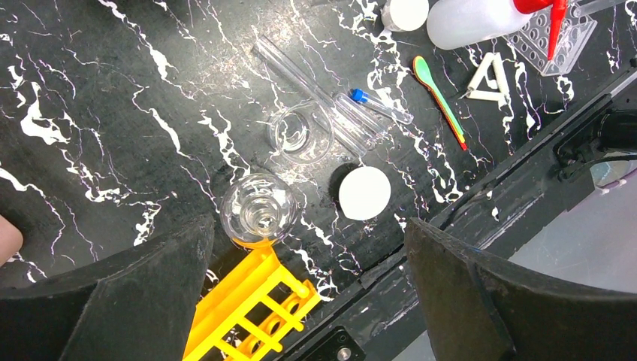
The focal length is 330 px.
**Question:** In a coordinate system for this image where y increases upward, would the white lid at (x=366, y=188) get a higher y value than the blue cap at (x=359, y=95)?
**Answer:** no

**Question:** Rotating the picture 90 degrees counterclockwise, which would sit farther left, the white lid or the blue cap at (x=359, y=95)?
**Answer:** the blue cap

